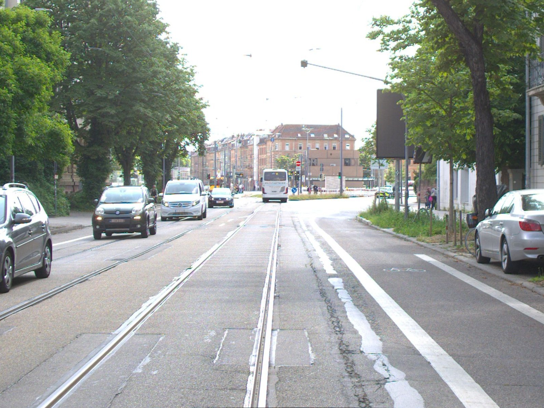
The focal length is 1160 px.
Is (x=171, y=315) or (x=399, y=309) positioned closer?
(x=171, y=315)

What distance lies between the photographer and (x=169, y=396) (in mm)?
8273

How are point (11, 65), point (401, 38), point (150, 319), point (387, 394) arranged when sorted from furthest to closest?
point (401, 38)
point (11, 65)
point (150, 319)
point (387, 394)

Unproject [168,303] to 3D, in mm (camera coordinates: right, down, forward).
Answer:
(-1365, 1307, 15438)

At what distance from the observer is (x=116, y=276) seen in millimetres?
19419

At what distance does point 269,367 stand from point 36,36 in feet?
121

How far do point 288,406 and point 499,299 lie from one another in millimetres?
8693

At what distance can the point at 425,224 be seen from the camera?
37.8 meters

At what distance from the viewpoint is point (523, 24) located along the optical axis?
2514 cm

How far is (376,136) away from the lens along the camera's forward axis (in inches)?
2315

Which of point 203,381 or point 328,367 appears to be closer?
point 203,381

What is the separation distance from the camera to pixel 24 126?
40.6 m

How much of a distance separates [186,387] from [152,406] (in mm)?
814

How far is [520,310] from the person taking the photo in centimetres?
1466

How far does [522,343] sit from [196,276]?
9080 millimetres

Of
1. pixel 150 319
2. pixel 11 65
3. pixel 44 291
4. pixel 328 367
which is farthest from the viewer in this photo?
pixel 11 65

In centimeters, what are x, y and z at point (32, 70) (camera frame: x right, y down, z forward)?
(-862, -478, 4198)

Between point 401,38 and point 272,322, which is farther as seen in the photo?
point 401,38

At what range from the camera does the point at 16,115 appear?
40.4 meters

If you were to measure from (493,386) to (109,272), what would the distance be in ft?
40.4

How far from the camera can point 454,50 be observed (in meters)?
27.7

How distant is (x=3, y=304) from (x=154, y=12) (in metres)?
55.6

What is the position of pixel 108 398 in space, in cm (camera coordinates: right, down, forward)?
(-115, 136, 824)
